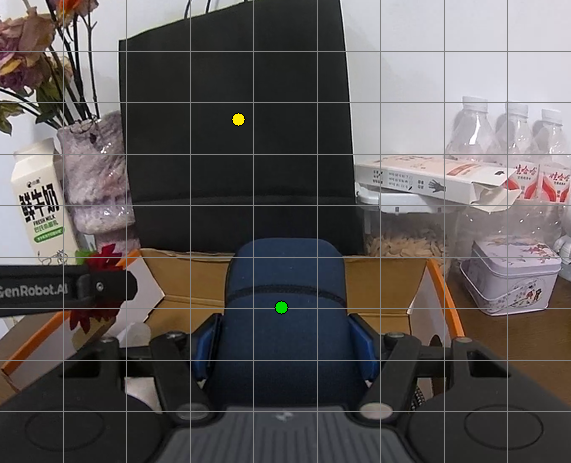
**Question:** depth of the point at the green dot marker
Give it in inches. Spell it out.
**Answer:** five inches

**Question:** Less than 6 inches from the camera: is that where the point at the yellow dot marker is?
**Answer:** nope

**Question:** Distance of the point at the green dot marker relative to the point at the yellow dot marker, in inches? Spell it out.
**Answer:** eight inches

